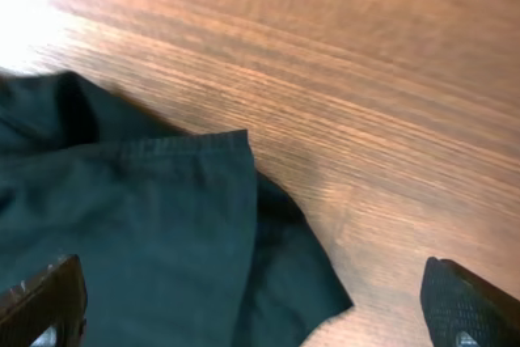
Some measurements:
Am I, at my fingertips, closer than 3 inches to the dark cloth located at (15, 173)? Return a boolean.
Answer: False
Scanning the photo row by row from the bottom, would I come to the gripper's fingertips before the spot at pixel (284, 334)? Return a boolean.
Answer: False
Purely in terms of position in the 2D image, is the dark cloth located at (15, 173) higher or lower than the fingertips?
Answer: Higher
